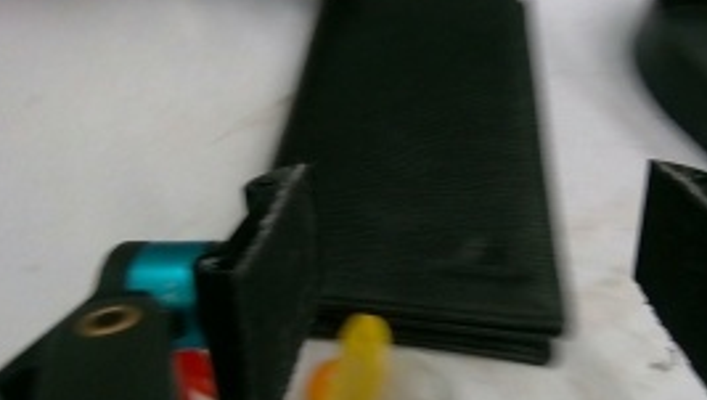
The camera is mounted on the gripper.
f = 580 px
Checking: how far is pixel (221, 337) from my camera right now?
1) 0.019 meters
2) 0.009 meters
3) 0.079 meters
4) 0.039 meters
3
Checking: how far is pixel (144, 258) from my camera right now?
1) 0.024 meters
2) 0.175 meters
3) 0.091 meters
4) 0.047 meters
3
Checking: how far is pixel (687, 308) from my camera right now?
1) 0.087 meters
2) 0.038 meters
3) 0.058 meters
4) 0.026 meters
1
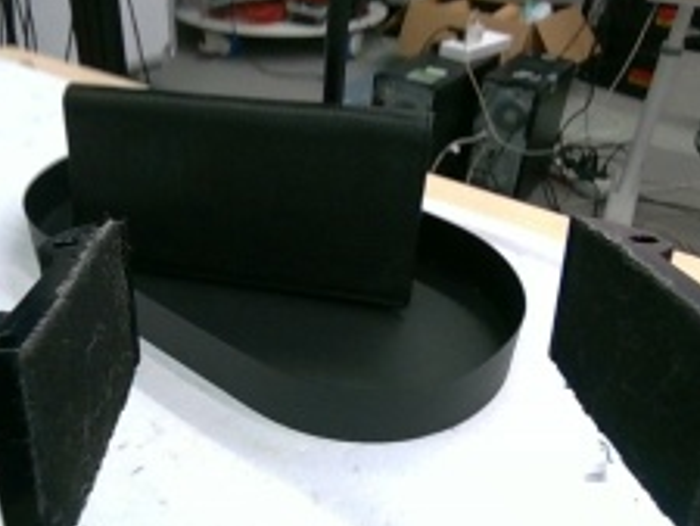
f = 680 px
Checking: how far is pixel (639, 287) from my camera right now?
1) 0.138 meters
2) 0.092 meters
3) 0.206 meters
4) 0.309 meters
2
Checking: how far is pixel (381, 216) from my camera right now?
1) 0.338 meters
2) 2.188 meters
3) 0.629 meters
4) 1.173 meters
1
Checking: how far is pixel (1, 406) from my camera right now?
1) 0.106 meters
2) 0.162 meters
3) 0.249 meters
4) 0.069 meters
4
